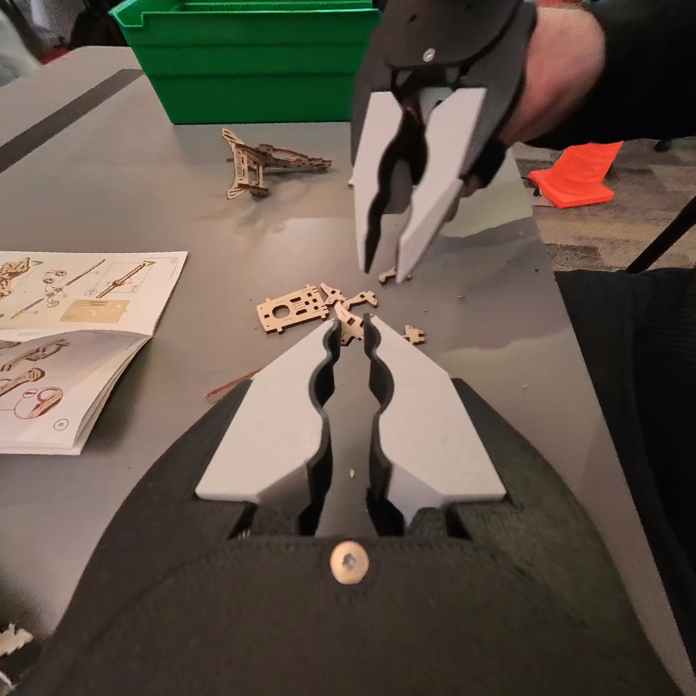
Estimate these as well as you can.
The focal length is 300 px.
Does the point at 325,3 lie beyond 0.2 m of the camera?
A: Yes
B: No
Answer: A
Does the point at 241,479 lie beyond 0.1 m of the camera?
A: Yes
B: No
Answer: B
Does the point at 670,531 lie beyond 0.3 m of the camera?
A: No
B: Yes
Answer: A
